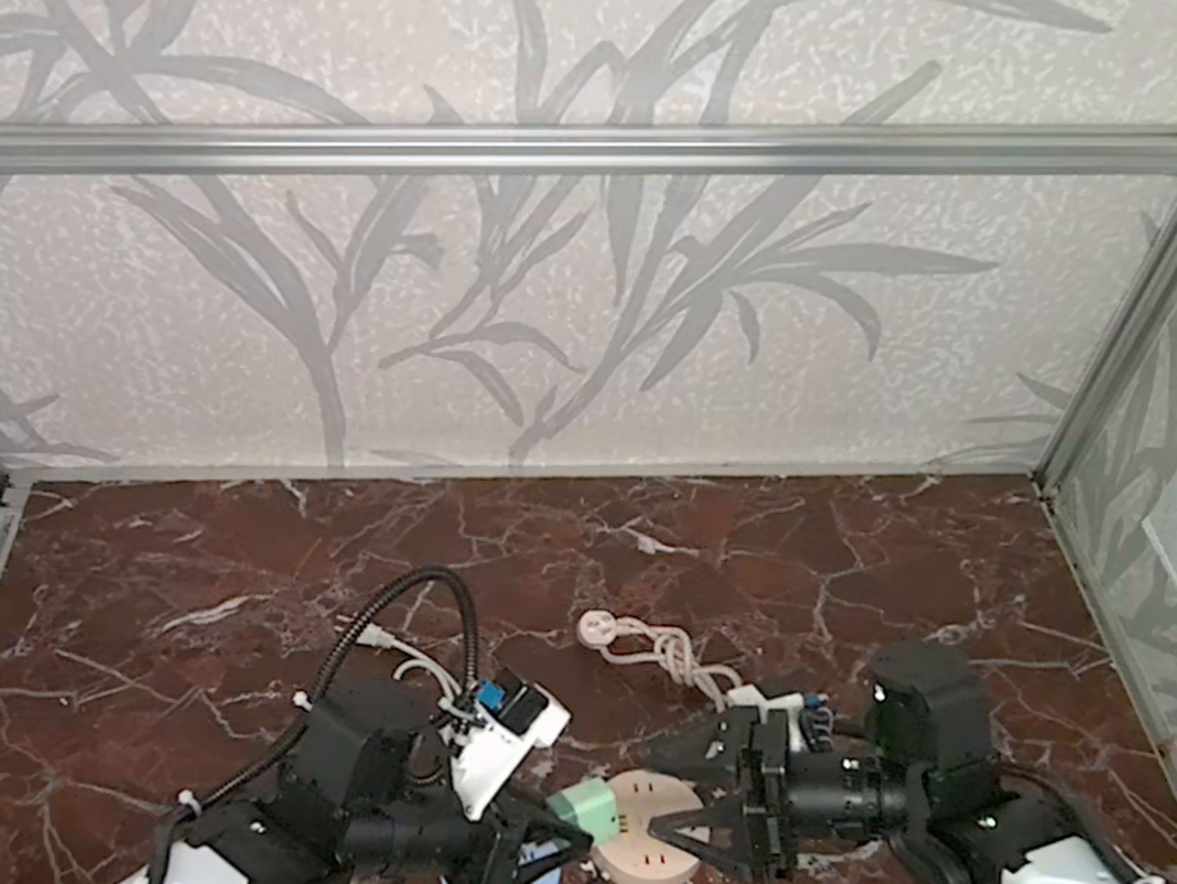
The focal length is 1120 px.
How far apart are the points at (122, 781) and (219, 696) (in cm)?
11.7
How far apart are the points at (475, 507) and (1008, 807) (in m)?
0.682
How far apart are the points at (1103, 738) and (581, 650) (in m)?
0.485
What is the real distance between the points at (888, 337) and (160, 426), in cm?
78.4
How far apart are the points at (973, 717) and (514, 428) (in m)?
0.681
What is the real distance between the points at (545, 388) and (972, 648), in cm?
50.6
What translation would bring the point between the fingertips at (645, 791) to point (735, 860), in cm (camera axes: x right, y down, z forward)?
5.6, 4.0, -2.9
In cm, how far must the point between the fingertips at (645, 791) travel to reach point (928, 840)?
19.4
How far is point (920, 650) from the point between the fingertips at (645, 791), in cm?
20.7
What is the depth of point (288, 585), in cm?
114.5
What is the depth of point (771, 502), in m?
1.227
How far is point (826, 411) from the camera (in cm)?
123.9
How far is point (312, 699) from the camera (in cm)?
64.4
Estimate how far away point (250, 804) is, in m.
0.667
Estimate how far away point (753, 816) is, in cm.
72.8
